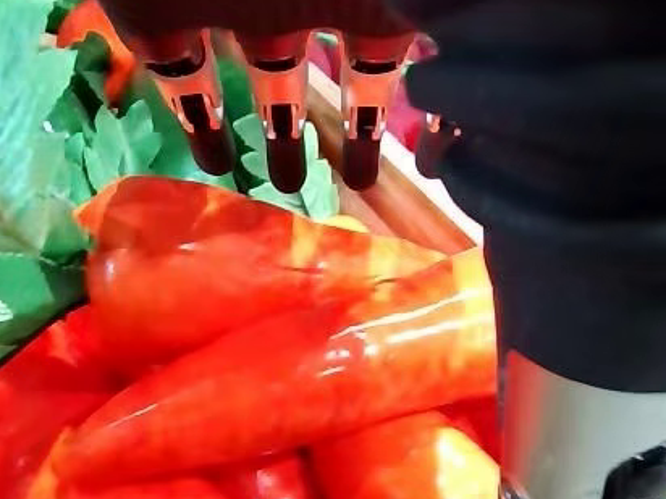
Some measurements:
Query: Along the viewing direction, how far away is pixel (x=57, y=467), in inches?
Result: roughly 4.0 in
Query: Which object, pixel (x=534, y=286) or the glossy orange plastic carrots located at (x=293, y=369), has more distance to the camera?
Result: the glossy orange plastic carrots located at (x=293, y=369)
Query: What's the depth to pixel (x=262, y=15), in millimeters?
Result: roughly 84 mm
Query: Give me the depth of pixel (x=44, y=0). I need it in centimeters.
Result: roughly 11.7 cm
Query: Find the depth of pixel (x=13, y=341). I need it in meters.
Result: roughly 0.109 m
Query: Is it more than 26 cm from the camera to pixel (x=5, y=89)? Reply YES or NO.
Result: NO
